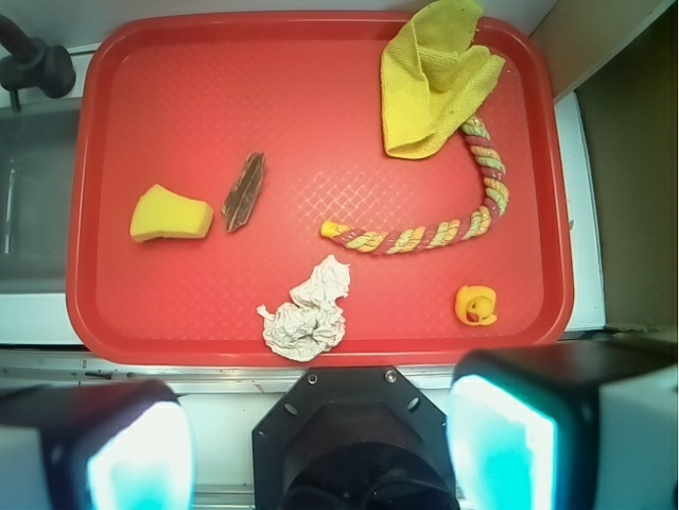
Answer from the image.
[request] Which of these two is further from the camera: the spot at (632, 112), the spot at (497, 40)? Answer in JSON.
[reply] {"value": "spot at (497, 40)"}
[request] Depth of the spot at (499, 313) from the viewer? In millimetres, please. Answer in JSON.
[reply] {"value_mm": 289}
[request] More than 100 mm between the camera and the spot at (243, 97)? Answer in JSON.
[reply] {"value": true}
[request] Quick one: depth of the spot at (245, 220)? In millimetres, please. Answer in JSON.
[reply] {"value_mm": 291}
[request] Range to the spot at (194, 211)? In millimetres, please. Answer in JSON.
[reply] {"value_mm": 278}
